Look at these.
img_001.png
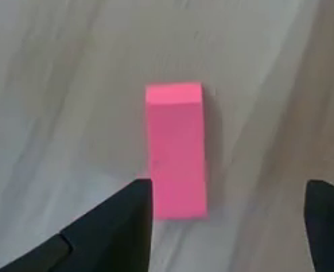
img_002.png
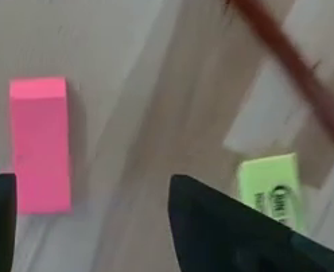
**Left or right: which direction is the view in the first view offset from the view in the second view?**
Left.

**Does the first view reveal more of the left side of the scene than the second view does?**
Yes.

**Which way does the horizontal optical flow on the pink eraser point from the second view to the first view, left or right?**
Right.

